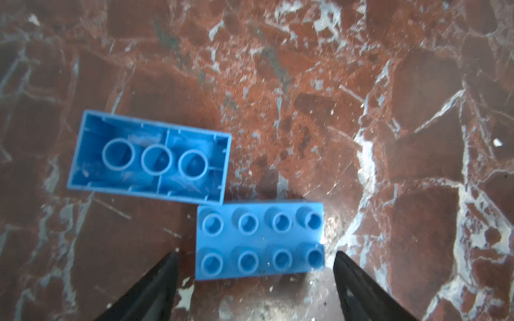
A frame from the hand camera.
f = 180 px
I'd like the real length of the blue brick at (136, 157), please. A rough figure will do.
The object referred to as the blue brick at (136, 157) is roughly 0.06 metres long.
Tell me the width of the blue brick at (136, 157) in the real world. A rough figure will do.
Measured across, the blue brick at (136, 157) comes to 0.03 metres.
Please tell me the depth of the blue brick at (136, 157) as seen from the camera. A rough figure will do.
In camera coordinates, the blue brick at (136, 157) has a depth of 0.08 metres.
